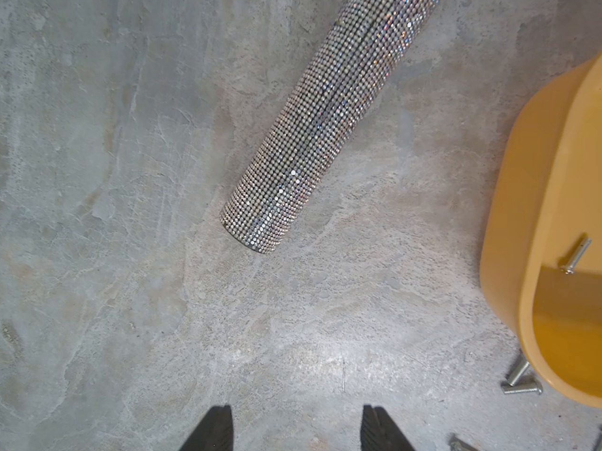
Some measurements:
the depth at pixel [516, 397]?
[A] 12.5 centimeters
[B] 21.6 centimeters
[B]
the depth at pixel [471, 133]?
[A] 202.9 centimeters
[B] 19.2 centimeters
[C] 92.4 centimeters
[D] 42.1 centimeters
[B]
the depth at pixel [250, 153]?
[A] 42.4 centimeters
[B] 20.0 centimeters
[B]
